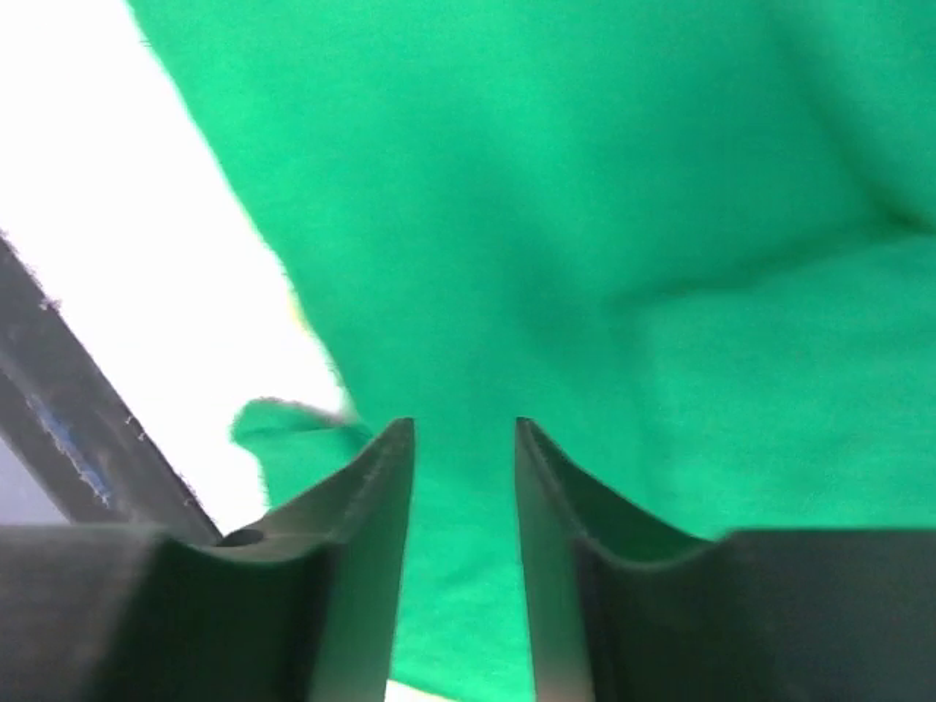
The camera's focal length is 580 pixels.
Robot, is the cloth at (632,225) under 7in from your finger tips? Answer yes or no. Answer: yes
